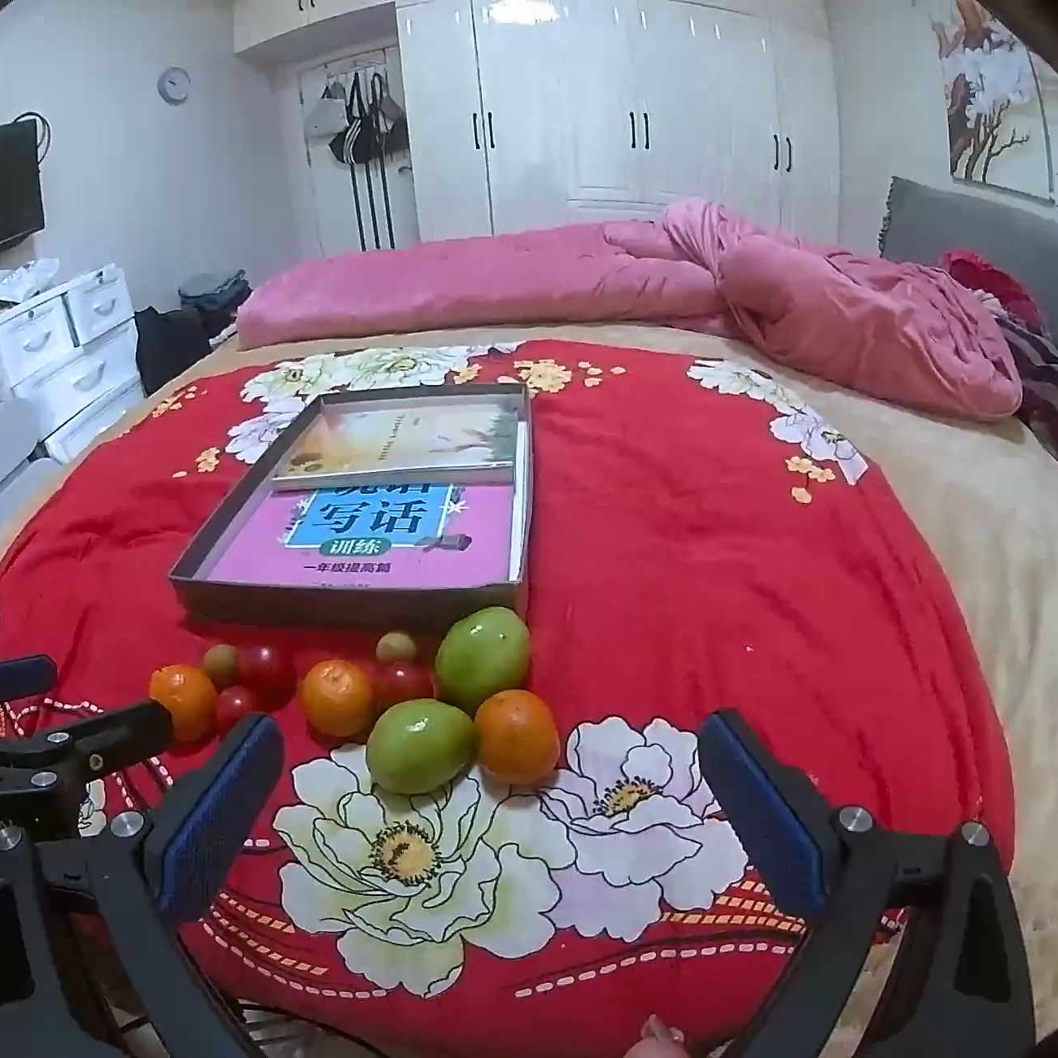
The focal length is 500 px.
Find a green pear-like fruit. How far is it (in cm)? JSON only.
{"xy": [483, 655], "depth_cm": 23.0}
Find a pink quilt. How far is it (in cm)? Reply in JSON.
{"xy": [881, 328], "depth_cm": 47.6}
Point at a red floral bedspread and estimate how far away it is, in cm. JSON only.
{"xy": [719, 553], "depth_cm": 30.4}
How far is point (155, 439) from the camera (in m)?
0.509
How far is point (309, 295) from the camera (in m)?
0.807
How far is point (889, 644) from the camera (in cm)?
21.8
